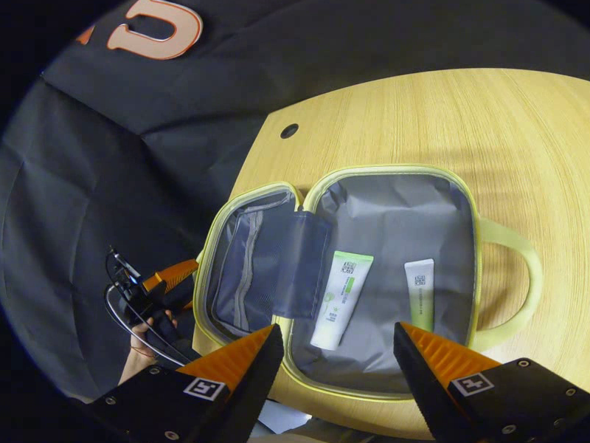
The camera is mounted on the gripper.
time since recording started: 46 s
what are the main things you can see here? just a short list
open case, two tubes, wooden table, gripper fingers, black cloth

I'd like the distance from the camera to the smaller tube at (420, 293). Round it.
23 cm

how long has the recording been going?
46 seconds

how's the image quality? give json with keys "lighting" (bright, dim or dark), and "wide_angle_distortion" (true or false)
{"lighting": "bright", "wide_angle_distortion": true}

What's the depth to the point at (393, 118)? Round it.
40 cm

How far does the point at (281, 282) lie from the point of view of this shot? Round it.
29 cm

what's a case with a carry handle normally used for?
carrying and storing belongings

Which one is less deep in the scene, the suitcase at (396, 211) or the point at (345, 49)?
the suitcase at (396, 211)

